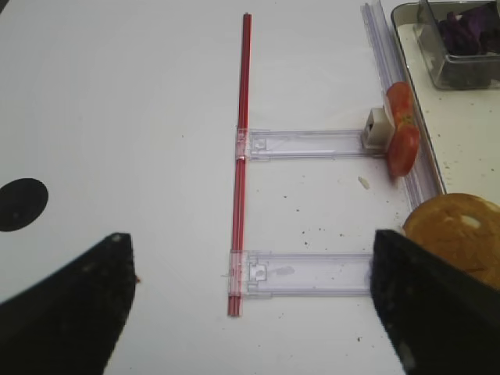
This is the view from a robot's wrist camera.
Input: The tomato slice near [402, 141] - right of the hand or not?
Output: Yes
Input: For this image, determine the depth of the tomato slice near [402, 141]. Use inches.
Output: 13.5 inches
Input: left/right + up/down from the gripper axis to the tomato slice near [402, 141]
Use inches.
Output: Right: 5.4 inches; down: 1.2 inches
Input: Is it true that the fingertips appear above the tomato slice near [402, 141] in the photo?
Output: No
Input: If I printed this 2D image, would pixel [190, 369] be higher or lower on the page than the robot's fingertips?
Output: Lower
